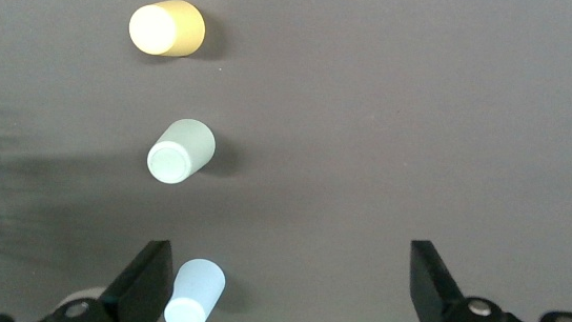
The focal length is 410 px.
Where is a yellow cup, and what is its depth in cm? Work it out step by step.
Location: (165, 28)
Opposite edges: (167, 1), (167, 55)
Size in pixels = 55 - 1 = 54 px
Actual size ~ 6.7 cm
Distance = focal length * actual size / size in pixels = 410 * 6.7 / 54 = 50.9 cm
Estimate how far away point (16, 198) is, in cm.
61.1
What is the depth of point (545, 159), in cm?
59.2
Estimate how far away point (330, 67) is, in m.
0.565
